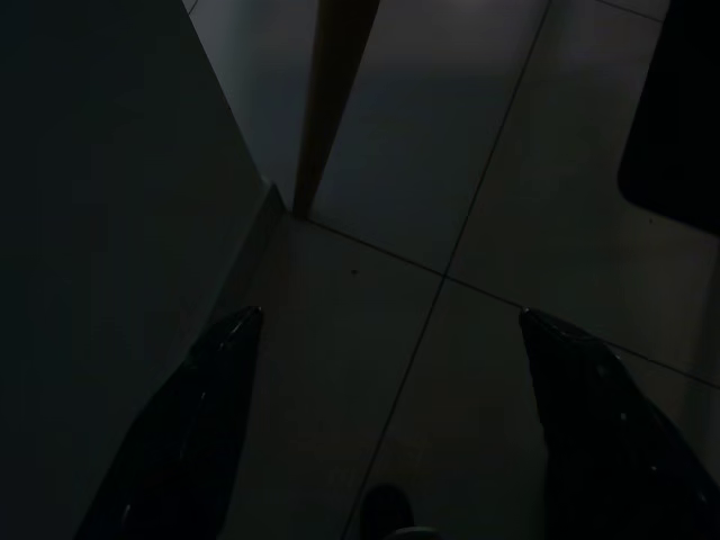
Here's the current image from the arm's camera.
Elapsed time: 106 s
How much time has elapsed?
106 s
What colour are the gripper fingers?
Black
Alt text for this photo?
A dim view looking down at a tiled floor between two dark gripper fingers.
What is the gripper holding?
Nothing
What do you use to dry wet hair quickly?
A hair dryer
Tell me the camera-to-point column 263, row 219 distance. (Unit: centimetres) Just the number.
65.8
